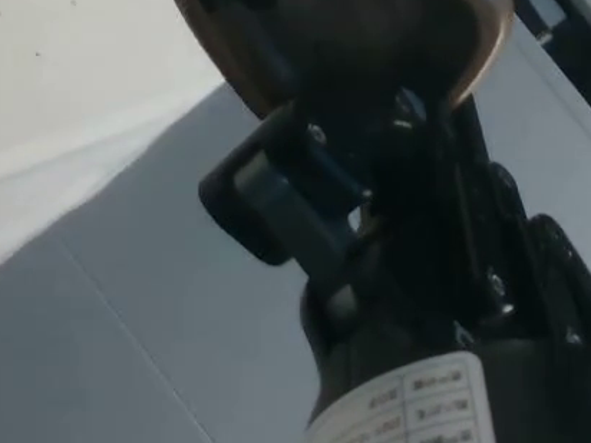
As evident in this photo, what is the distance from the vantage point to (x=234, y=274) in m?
1.397

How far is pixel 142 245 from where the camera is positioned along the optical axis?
1.416 m

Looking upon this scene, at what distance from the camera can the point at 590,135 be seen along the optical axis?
1425 mm

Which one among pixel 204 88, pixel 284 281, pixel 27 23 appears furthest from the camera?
pixel 284 281

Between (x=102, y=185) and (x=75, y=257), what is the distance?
624 millimetres

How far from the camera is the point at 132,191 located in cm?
141.1

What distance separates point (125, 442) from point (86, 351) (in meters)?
0.161

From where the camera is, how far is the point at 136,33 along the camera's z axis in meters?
0.573

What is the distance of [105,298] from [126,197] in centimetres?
17.1

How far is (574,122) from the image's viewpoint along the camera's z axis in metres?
1.429

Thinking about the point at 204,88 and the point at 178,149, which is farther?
the point at 178,149

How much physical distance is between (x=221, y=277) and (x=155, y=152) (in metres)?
0.227

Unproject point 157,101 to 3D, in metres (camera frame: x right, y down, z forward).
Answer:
(-0.114, -0.099, 0.721)

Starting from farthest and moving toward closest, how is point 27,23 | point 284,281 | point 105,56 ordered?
1. point 284,281
2. point 105,56
3. point 27,23

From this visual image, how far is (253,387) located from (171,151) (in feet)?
1.316

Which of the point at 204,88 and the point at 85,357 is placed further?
the point at 85,357

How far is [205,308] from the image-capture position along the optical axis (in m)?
1.409

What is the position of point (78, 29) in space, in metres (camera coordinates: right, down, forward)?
(-0.126, -0.112, 0.513)

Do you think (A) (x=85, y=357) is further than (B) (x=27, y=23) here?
Yes

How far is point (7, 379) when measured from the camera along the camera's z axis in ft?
4.803

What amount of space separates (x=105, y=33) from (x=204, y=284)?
893 mm

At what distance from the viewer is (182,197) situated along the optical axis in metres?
1.400

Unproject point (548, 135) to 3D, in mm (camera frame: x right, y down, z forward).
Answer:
(416, -142, 1430)
